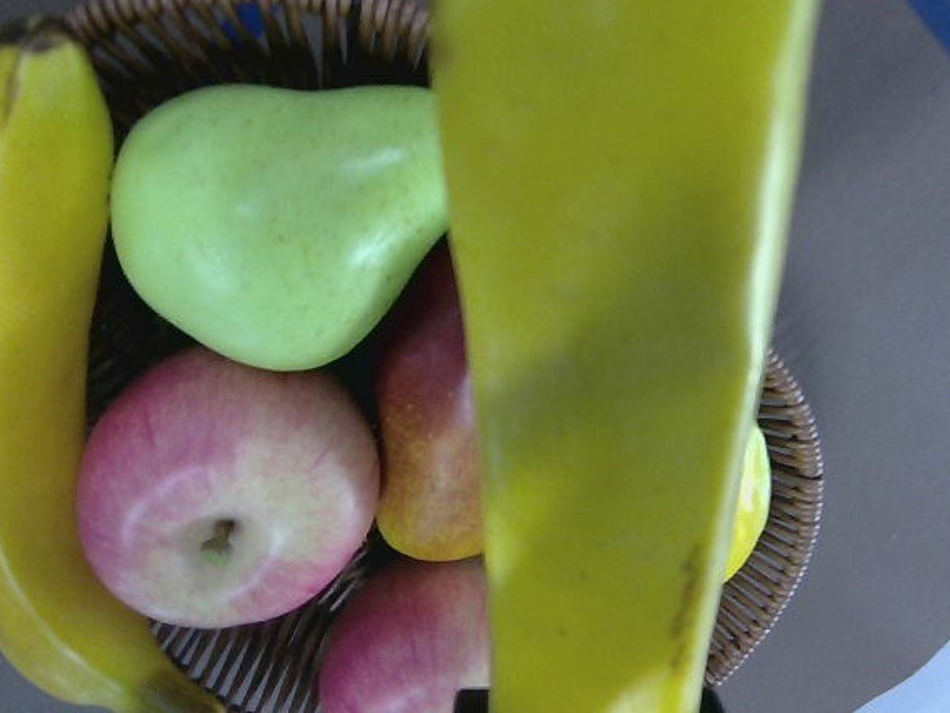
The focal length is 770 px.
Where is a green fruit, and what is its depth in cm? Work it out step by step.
Position in the image: (277, 212)
Opposite edges: (279, 89), (279, 368)
Size in the image = 368 - 89 = 279 px
True size ≈ 6.8 cm
Distance = focal length × true size / size in the image = 770 × 6.8 / 279 = 18.8 cm
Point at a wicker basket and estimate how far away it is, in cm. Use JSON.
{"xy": [162, 39], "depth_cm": 19.1}
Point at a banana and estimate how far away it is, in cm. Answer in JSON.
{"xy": [89, 650], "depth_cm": 22.7}
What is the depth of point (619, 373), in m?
0.130
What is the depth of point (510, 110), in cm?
12.0
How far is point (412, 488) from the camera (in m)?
0.216
